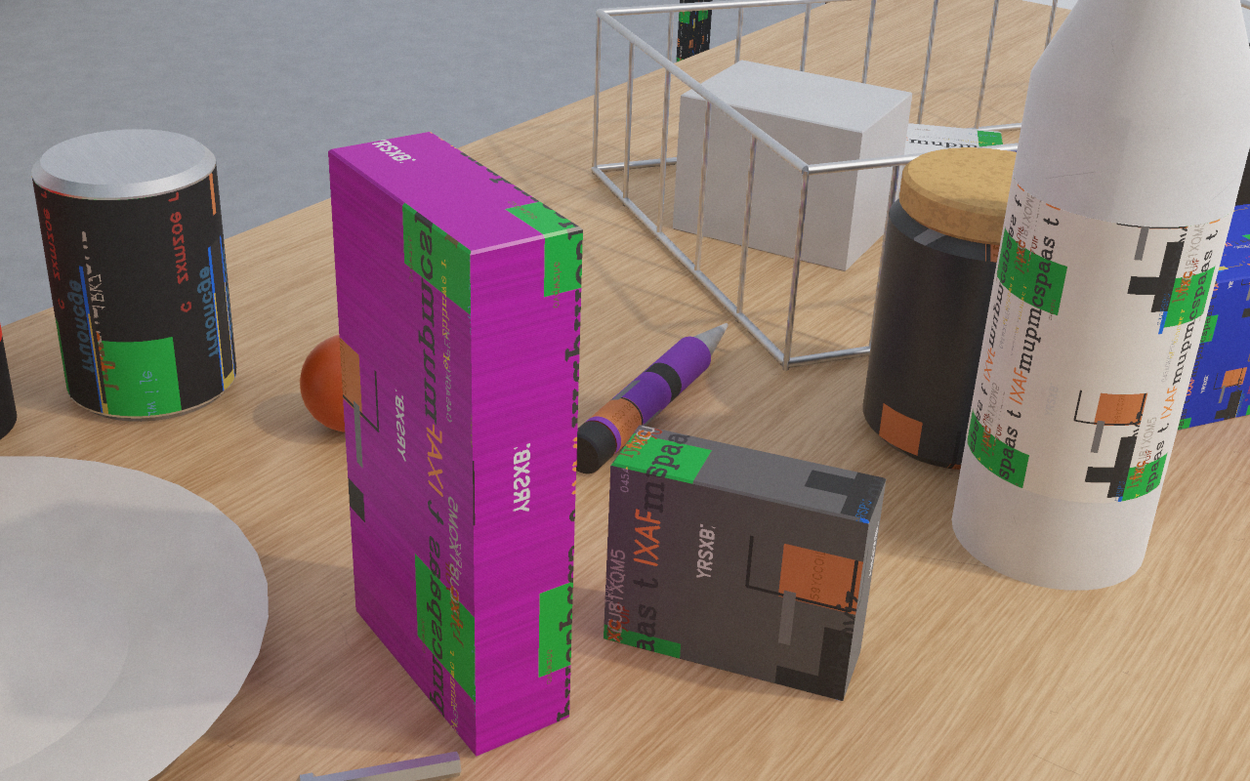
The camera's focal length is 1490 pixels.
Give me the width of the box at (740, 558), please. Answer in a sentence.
The box at (740, 558) is approximately 8.9cm in width.

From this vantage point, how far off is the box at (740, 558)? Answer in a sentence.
In this image, the depth of the box at (740, 558) is roughly 49.4cm.

